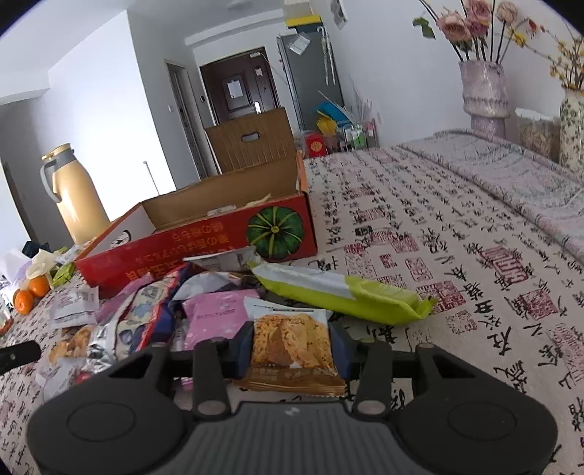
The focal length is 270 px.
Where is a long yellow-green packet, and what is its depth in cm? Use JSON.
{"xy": [372, 300], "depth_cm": 17.0}
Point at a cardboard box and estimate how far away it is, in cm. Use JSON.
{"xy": [118, 261], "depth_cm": 28.1}
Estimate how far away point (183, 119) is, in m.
3.066
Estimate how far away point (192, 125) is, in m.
3.418
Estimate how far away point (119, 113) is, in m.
2.106
